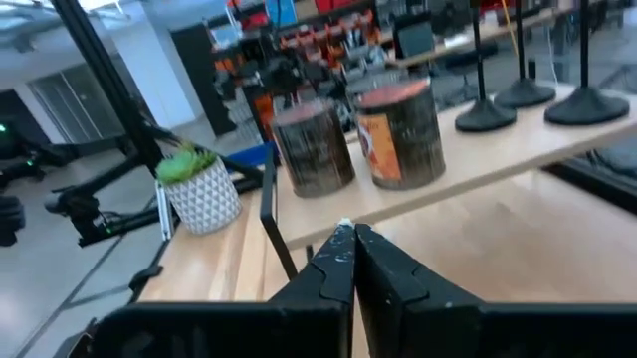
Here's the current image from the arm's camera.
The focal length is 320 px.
The depth of pixel 80,228 is 0.81 m.
In this image, the depth of pixel 445,97 is roughly 3.42 m.
Weighing pixel 126,64 against pixel 140,275 for camera distance, the nearer is pixel 140,275.
The distance of pixel 251,287 from pixel 126,64 is about 5.73 m.
Pixel 80,228 and pixel 445,97 are 3.41 m apart.
Between pixel 181,125 and pixel 185,27, the distance is 1.55 m.
Pixel 181,125 sits 5.41 m from the camera.
